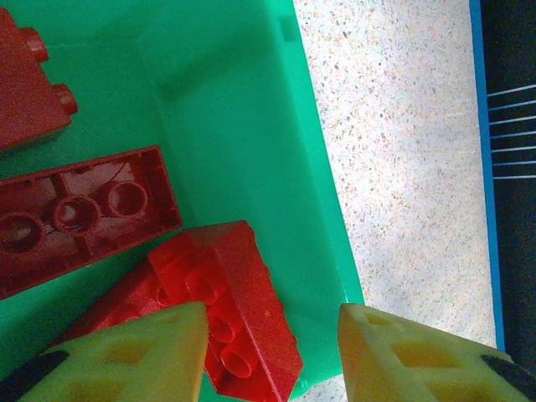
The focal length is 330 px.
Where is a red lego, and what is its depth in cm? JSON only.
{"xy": [69, 217], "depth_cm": 10.6}
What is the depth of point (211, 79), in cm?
10.7
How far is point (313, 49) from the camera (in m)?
0.206
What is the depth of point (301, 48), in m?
0.088
